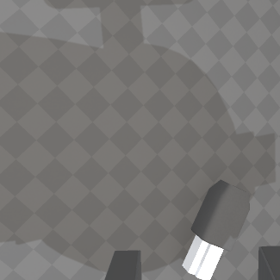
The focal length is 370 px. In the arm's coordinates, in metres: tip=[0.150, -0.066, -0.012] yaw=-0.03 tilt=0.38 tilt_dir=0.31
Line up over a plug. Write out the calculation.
Plug: pixel (216, 227)
Spot straight below the gripper: (159, 230)
Offset right in the picture ~ 0.020 m
Offset up in the picture ~ 0.004 m
Picture right, in the arm's axes = (cos(yaw), sin(yaw)) = (cos(-0.03), sin(-0.03)) = (1.000, -0.030)
Picture up, in the arm's axes = (-sin(yaw), cos(yaw)) = (0.030, 1.000)
Move = offset right * picture right + offset up * picture up = 0.020 * (1.000, -0.030) + 0.004 * (0.030, 1.000) = (0.020, 0.003) m
Goal = tip + move = (0.150, -0.066) + (0.020, 0.003) = (0.170, -0.063) m
Length of the move = sqrt(0.020**2 + 0.003**2) = 0.02022 m
Lined up before the move (within 0.02 m)? 0.02022 >= 0.02, so no
